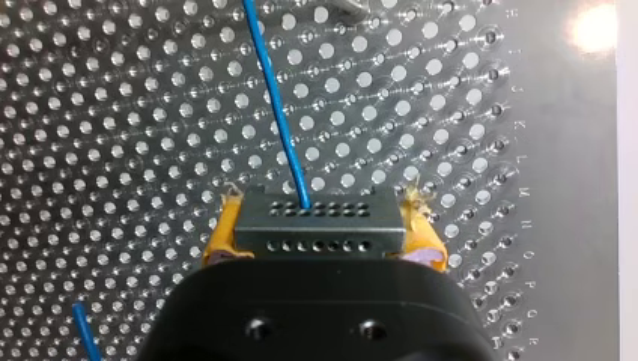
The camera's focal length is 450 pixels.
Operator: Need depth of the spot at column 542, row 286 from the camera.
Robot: 31.4 centimetres
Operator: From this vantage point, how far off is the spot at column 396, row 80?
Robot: 29.2 centimetres
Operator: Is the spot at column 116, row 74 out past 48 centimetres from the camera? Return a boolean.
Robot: false
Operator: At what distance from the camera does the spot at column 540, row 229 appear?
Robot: 30.2 centimetres
